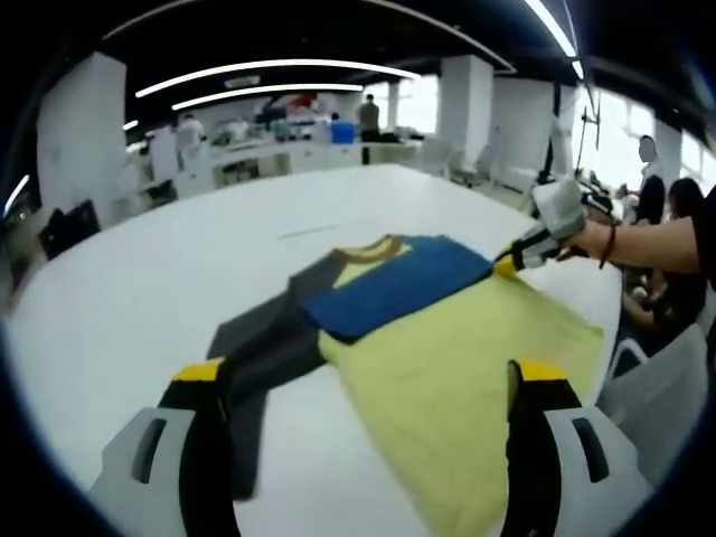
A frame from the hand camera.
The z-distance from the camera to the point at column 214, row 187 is 177.7 cm.
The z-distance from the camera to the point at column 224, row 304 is 29.5 cm.
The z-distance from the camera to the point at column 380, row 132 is 267.3 cm.
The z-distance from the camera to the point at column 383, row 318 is 28.1 cm.
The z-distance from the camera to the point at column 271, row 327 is 26.6 cm.
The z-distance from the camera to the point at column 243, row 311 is 28.7 cm.
